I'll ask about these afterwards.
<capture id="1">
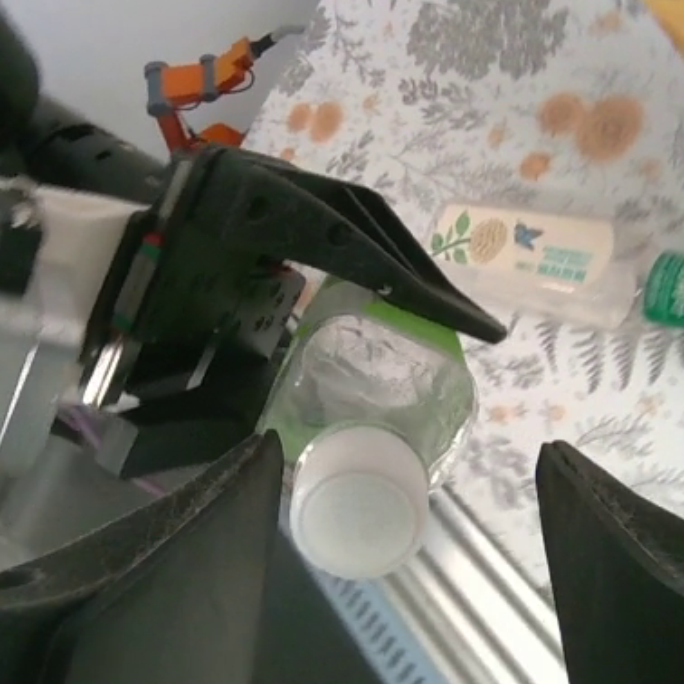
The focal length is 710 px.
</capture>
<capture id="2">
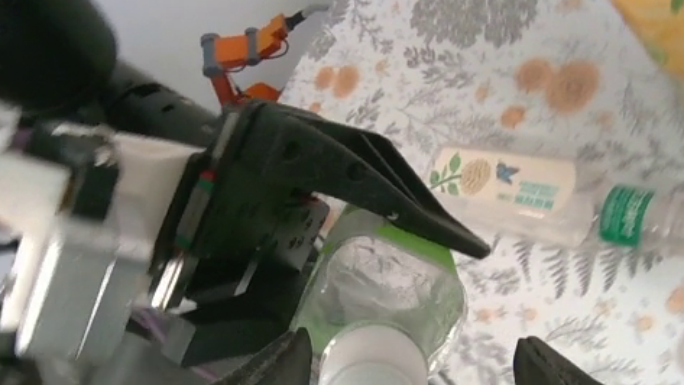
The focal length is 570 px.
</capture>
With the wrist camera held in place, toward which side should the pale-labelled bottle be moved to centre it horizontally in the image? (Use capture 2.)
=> left
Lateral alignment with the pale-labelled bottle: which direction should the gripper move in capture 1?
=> right
